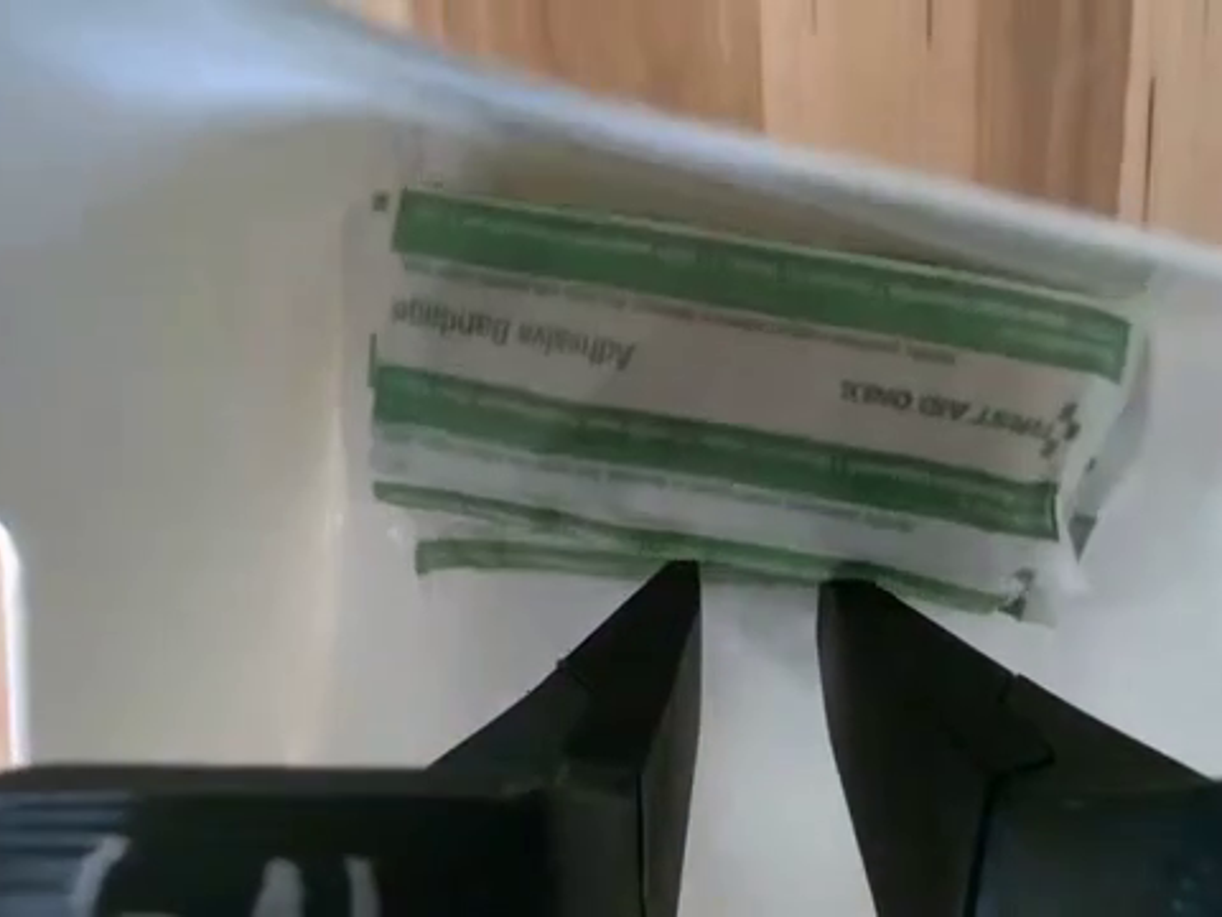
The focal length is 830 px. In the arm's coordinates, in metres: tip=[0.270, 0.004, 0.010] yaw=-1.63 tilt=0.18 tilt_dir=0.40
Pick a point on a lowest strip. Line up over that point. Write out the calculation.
Lowest strip: at (719, 556)
Spot straight below the gripper: (774, 588)
Error right in the image ~ -0.008 m
Error up in the image ~ 0.005 m
Image right, in the arm's axes = (cos(yaw), sin(yaw)) = (cos(-1.63), sin(-1.63)) = (-0.059, -0.998)
Image up, in the arm's axes = (-sin(yaw), cos(yaw)) = (0.998, -0.059)
Move = error right * image right + error up * image up = -0.008 * (-0.059, -0.998) + 0.005 * (0.998, -0.059) = (0.005, 0.008) m
New position = tip + move = (0.270, 0.004) + (0.005, 0.008) = (0.275, 0.012) m
Distance to move = sqrt(0.005**2 + 0.008**2) = 0.009 m
Lined up before the move (within 0.02 m)? 0.009 < 0.02, so yes
